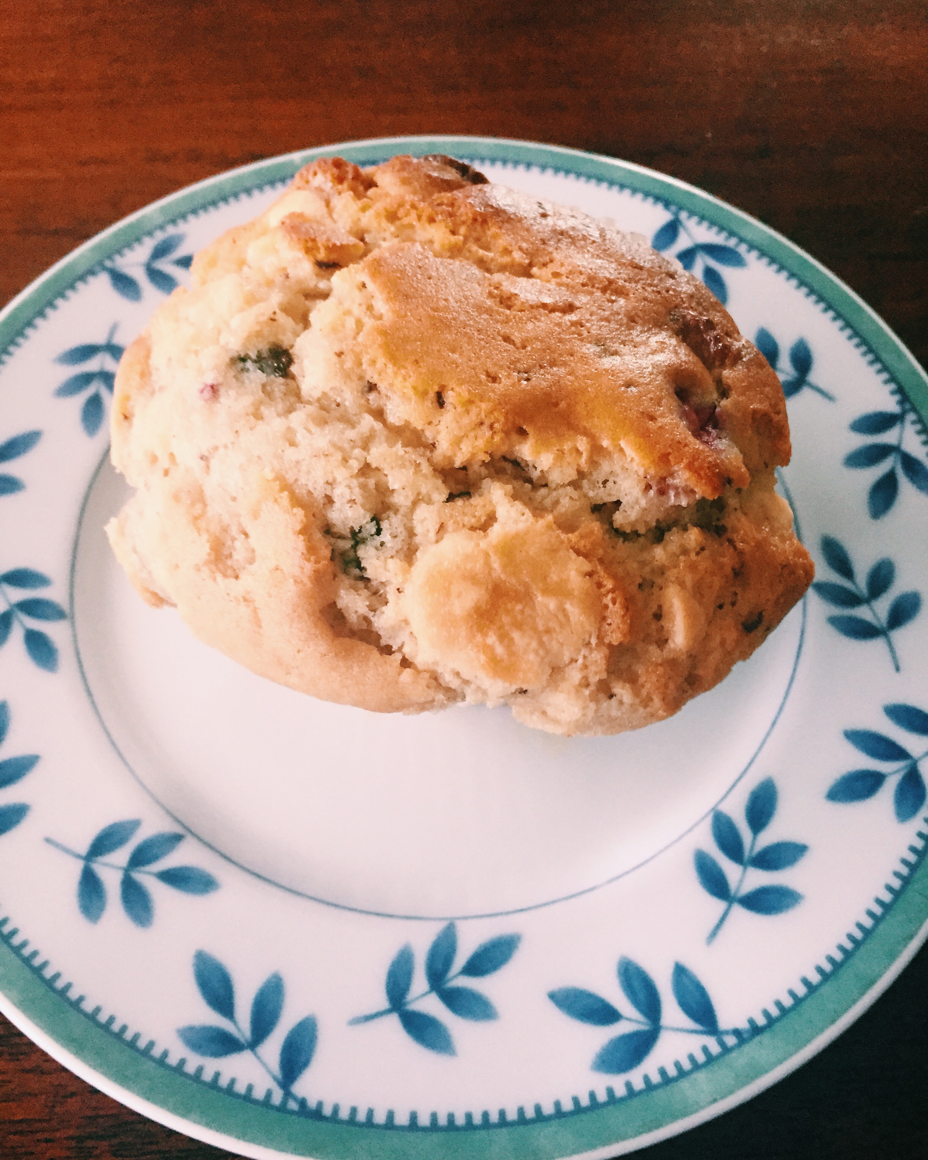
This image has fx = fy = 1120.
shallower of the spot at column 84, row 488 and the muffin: the muffin
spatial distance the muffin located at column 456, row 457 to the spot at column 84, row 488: 9.3 cm
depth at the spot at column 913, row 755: 19.0 cm
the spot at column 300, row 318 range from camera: 17.3 cm
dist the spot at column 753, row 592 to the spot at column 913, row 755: 4.7 cm
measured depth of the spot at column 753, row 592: 17.1 cm
